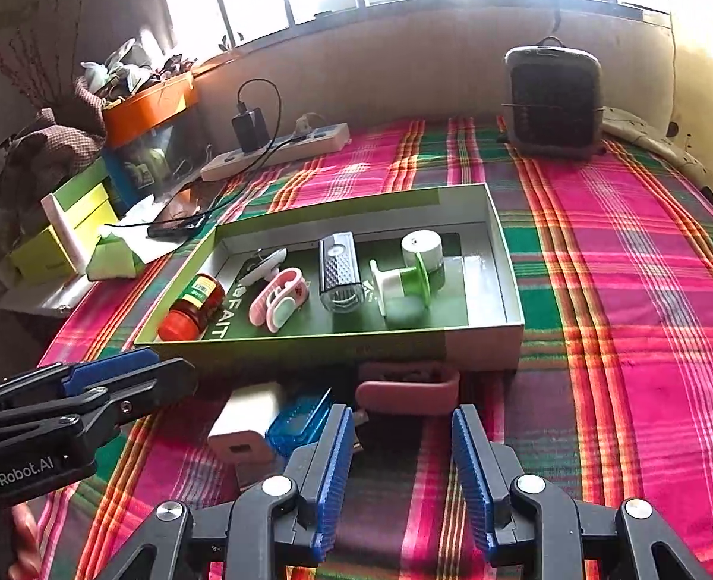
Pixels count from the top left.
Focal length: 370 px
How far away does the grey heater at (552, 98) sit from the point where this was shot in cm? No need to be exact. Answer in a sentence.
The depth is 32 cm.
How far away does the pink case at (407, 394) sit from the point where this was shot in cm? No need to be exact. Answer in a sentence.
The depth is 16 cm.
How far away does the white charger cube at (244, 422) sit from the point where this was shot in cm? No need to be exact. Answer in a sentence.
The depth is 15 cm.
